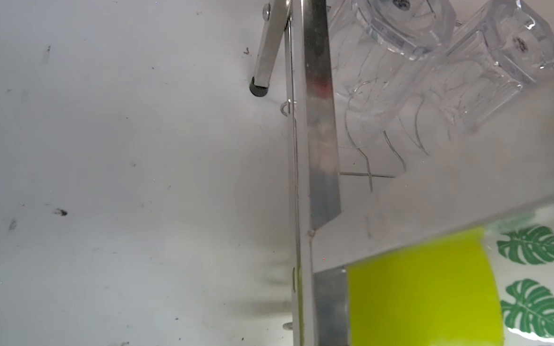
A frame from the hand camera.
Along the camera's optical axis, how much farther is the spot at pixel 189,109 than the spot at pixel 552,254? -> About 0.157 meters further away.
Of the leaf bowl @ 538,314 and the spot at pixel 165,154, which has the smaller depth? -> The leaf bowl @ 538,314 is in front.
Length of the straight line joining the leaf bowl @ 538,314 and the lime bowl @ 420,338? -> Roughly 0.051 meters in a straight line.
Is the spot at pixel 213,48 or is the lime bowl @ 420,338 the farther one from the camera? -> The spot at pixel 213,48 is farther.
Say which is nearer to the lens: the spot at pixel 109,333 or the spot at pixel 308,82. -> The spot at pixel 308,82, by the look of it.
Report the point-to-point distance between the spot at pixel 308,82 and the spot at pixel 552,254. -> It's about 0.121 meters.
